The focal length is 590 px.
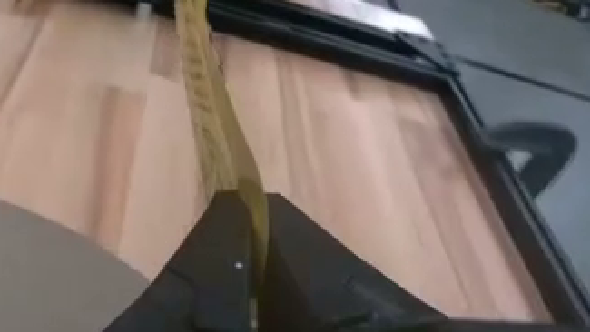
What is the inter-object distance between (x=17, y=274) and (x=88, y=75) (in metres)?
0.190

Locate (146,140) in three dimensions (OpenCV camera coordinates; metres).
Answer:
(-0.103, -0.017, 0.397)

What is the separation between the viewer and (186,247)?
8.0 centimetres

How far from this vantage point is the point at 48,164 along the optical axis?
1.126 ft

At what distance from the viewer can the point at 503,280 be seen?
443mm

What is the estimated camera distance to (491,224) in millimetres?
488

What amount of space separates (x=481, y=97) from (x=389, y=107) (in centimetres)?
235.4

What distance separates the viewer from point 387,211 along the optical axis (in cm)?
44.9

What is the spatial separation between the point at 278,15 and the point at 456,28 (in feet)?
9.679

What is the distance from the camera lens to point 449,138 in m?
0.565

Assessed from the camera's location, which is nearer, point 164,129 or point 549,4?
point 164,129

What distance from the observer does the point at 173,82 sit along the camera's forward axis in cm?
45.9

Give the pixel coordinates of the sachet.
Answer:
[204, 71]

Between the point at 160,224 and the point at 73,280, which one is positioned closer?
the point at 73,280

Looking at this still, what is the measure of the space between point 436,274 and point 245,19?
0.288 meters

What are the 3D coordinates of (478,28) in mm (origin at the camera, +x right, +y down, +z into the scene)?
(1006, -779, 3464)

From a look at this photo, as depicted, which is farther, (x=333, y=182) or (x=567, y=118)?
(x=567, y=118)

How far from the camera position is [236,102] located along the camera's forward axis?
0.475 m
